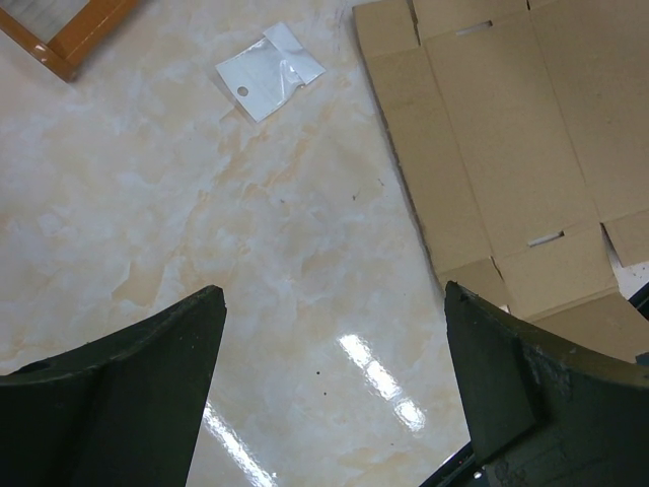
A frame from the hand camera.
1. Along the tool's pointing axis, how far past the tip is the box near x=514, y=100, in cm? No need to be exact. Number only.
21
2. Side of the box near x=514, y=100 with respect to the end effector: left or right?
right
